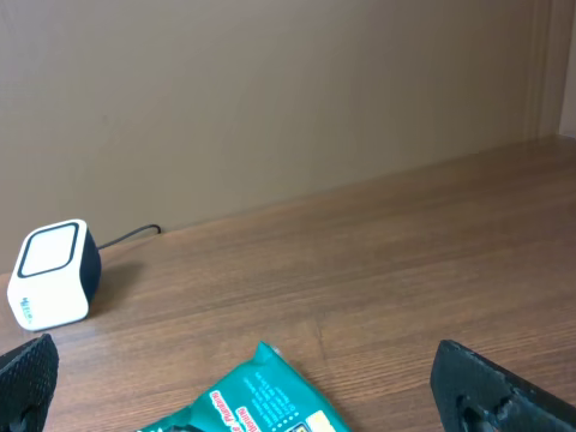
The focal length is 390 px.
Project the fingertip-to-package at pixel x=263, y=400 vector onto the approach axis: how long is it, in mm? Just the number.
121
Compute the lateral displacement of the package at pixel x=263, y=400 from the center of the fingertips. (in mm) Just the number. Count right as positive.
12
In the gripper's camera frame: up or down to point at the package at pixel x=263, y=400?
down
